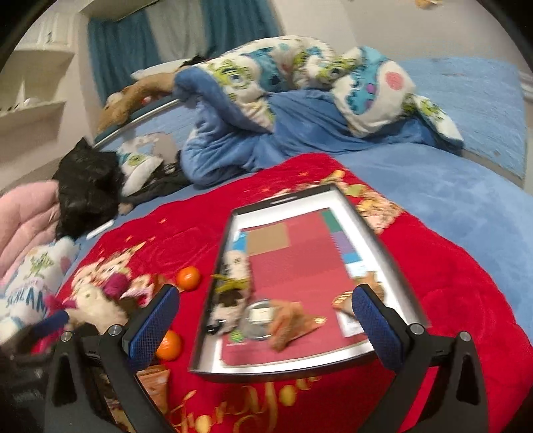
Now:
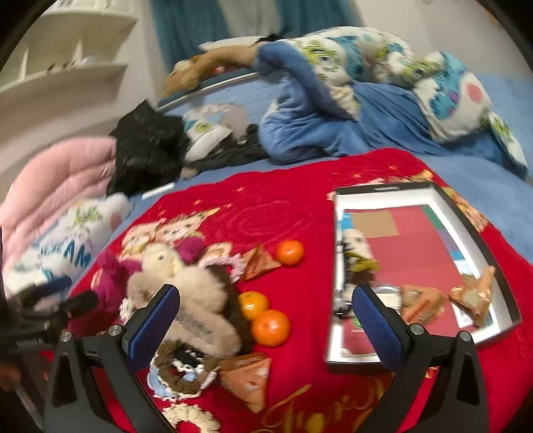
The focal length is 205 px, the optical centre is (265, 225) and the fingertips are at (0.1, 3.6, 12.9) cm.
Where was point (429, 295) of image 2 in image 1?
[286, 310]
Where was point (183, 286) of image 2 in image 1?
[94, 317]
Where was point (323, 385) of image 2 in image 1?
[207, 391]
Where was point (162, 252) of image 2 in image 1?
[88, 290]
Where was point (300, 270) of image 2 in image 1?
[196, 293]
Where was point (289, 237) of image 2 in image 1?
[193, 263]
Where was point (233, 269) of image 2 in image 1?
[146, 299]
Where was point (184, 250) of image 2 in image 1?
[110, 286]
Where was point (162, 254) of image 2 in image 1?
[88, 293]
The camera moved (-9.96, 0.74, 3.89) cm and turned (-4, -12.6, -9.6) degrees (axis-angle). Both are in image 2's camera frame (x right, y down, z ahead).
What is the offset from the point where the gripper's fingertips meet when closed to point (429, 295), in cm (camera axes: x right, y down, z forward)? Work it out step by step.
Same point in image 1: (286, 310)
Lens distortion: too large to triangulate
Depth by eye ≈ 12.9 cm
Right of the camera ≈ 14.3 cm
Down from the camera ≈ 6.1 cm
From the fingertips = (right, down, depth) - fingertips = (14.3, 6.1, 12.9) - (0.1, 3.6, 12.9) = (14.2, 2.5, 0.0) cm
Between the fingers? no
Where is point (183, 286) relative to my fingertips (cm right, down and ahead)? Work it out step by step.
Same point in image 1: (94, 317)
Lens distortion: too large to triangulate
Depth by eye ≈ 17.0 cm
Right of the camera ≈ -7.5 cm
Down from the camera ≈ 5.5 cm
From the fingertips = (right, down, depth) - fingertips = (-7.5, 5.5, 17.0) - (0.1, 3.6, 12.9) = (-7.6, 1.9, 4.1) cm
Between the fingers? no
